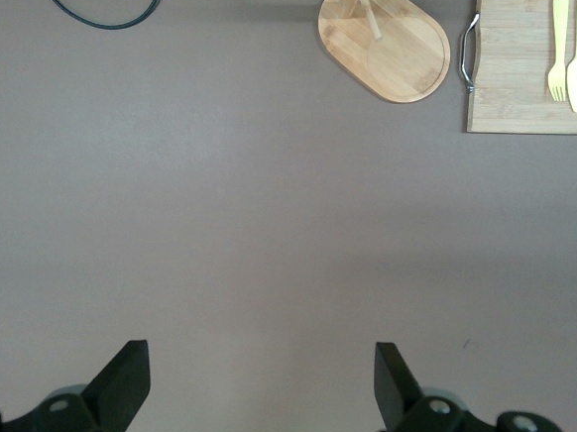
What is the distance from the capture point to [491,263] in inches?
25.22

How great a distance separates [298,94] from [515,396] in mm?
640

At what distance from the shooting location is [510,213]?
63.0 cm

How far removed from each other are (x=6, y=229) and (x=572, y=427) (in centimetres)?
103.6

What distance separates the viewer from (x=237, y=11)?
1.940 feet

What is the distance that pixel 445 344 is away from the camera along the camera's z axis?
2.159ft

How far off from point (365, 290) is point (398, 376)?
53.7 centimetres

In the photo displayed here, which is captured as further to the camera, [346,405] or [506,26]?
[346,405]

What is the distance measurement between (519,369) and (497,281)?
16.5cm

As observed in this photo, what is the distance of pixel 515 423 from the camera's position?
9.6 centimetres

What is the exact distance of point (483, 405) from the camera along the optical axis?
0.672 meters

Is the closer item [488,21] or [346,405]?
[488,21]

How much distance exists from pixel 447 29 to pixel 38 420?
67.9cm

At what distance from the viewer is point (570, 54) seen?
581 millimetres

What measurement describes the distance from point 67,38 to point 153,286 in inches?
16.45

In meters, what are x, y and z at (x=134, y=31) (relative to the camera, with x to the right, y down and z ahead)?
(-0.240, -0.288, 0.595)

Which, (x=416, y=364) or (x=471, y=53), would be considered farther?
(x=416, y=364)

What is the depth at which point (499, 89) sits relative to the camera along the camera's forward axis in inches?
23.26

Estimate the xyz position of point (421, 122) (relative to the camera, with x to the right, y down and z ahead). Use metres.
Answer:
(0.212, -0.149, 0.613)

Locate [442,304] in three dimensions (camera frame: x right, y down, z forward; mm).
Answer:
(261, 151, 649)

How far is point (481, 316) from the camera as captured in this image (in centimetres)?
65.2
